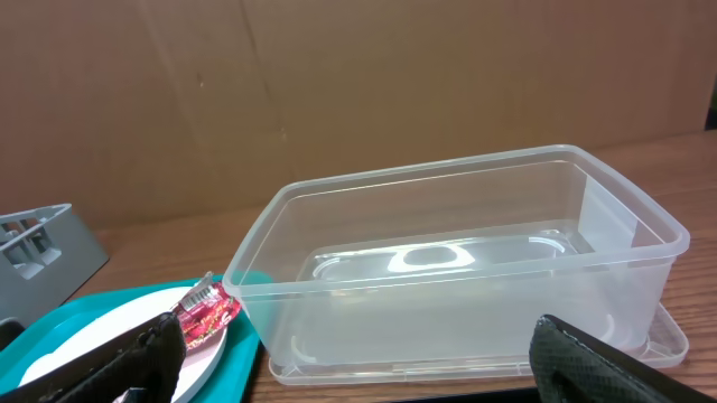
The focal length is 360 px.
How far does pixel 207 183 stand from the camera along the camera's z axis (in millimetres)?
649

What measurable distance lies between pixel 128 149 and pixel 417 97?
500mm

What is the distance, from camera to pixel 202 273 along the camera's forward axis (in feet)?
1.621

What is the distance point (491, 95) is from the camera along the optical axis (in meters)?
0.555

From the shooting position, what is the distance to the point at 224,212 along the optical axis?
67.0 cm

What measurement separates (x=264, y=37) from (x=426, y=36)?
236 mm

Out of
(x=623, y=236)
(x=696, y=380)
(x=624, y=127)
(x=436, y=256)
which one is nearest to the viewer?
(x=696, y=380)

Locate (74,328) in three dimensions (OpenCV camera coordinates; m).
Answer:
(-0.339, 0.155, 0.434)

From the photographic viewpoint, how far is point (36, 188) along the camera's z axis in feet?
2.218

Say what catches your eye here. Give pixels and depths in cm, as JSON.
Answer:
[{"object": "tub", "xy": [448, 281], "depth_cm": 24.2}, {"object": "wrapper", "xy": [204, 314], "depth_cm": 35.4}]

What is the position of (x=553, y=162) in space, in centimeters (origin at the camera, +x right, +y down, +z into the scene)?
(20.3, -3.8, 36.9)

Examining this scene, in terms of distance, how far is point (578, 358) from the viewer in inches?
2.95

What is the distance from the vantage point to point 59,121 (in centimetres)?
61.1

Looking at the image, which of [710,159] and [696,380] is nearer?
[696,380]

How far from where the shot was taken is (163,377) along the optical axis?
86 mm

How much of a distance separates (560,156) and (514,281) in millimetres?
189

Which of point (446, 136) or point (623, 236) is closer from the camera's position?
point (623, 236)

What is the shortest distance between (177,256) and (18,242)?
0.610 feet
